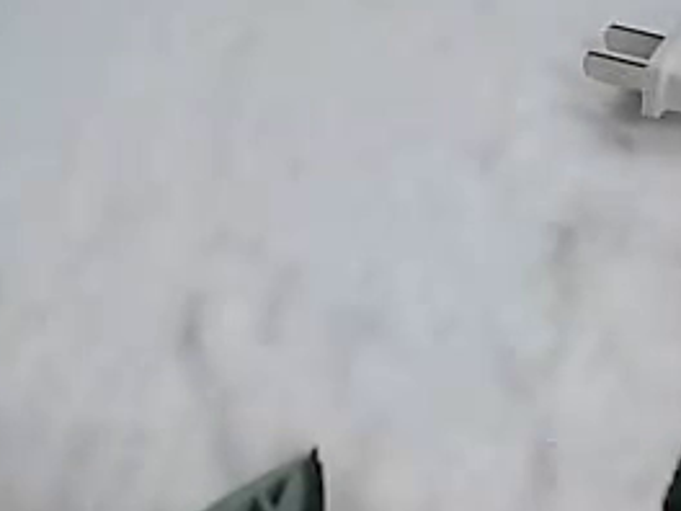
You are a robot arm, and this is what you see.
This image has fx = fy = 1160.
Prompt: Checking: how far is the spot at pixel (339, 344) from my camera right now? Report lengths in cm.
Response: It's 22.8 centimeters away.

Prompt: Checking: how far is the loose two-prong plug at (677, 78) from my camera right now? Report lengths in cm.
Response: It's 23.8 centimeters away.

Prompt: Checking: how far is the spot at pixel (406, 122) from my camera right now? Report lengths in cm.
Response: It's 25.7 centimeters away.

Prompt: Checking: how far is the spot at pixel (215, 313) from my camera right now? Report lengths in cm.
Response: It's 23.5 centimeters away.

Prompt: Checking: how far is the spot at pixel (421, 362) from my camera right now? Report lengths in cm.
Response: It's 22.3 centimeters away.

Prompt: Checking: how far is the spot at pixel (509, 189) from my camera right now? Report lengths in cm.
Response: It's 24.4 centimeters away.

